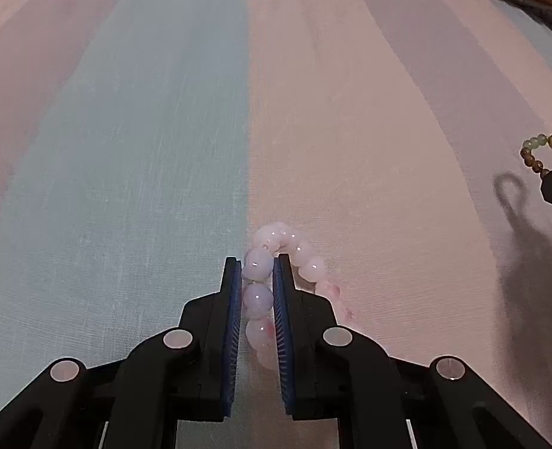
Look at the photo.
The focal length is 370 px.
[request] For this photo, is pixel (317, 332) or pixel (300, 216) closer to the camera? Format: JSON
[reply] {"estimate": "pixel (317, 332)"}
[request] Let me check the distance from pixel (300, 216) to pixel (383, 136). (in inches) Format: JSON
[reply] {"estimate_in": 3.7}
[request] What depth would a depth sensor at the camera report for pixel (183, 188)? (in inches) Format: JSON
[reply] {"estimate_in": 7.9}
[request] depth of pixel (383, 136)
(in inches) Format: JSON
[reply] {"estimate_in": 9.6}
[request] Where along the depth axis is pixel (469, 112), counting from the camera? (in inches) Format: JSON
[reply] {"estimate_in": 11.0}
